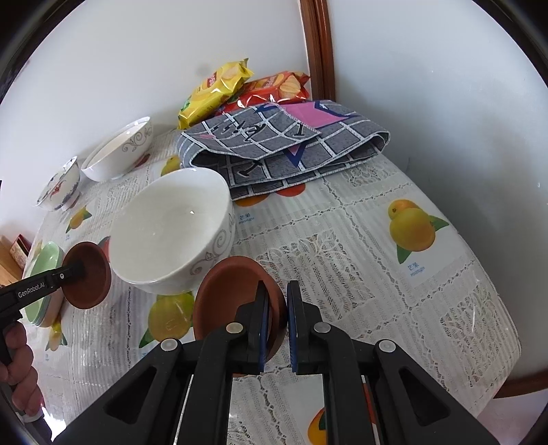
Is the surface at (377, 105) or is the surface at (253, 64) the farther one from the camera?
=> surface at (253, 64)
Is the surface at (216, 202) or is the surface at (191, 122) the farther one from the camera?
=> surface at (191, 122)
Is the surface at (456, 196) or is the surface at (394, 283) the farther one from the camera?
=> surface at (456, 196)
